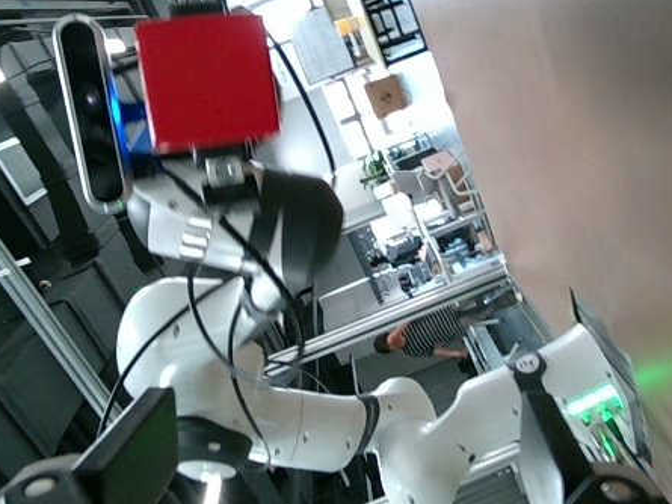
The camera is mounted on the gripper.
In the plane normal to the approach direction, the tool must move to align with the red block located at [206, 68] by 9 centimeters left and 11 centimeters up.
